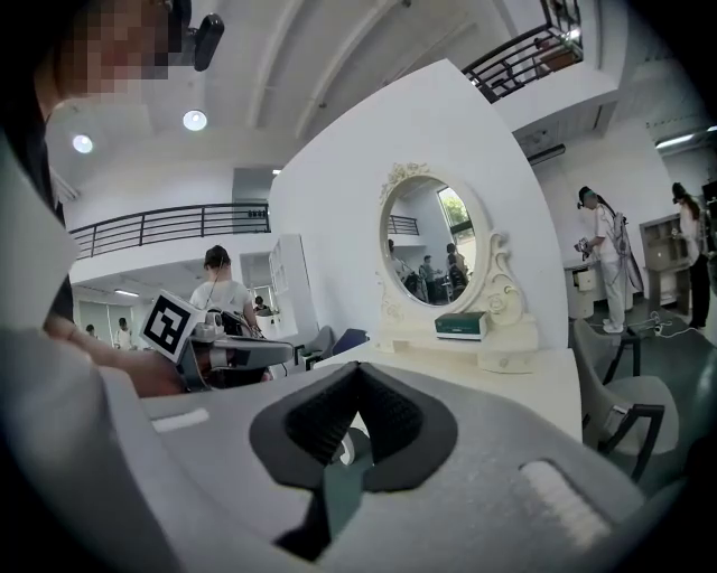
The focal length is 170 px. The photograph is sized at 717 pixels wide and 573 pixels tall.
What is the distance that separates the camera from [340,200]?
112.6 centimetres

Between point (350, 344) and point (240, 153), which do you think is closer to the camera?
point (350, 344)

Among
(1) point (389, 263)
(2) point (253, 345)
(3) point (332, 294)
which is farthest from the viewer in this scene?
(3) point (332, 294)

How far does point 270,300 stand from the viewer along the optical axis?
143.10 inches

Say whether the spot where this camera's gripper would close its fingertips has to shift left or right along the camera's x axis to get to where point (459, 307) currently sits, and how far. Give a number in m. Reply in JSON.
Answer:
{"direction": "right", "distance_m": 0.374}

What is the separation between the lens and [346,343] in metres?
1.252

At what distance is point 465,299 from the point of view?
54.4 cm

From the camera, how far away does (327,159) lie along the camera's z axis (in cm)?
118.5

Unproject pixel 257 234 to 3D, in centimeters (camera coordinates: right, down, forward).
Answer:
(-217.0, -102.9, 319.5)

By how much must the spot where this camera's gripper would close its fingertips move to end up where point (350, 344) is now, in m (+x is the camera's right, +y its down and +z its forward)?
(-0.064, 0.403, 1.109)

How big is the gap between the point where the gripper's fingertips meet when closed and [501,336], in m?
0.564

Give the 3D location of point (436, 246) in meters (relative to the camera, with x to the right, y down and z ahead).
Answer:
(0.312, -0.148, 0.648)

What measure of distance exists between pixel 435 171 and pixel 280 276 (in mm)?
1928

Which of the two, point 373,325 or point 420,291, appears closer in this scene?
point 420,291

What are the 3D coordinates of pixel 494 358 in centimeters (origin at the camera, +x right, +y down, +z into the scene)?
(38.9, 21.9, 38.8)

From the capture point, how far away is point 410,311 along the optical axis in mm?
764

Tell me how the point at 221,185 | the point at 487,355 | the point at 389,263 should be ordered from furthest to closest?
the point at 221,185
the point at 389,263
the point at 487,355

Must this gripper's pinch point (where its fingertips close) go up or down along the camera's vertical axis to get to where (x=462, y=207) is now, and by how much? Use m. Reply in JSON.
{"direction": "up", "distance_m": 0.320}

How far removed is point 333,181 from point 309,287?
1.113 m

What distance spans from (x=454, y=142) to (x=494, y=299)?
586 mm

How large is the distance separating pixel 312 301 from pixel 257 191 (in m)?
3.955

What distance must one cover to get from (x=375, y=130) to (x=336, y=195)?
51.8 centimetres

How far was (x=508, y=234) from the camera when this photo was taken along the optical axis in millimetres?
421

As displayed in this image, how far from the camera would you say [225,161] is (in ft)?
9.903

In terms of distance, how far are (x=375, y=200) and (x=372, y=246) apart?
25.2cm

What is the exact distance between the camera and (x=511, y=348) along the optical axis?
349 mm

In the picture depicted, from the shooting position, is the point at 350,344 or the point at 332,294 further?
the point at 332,294
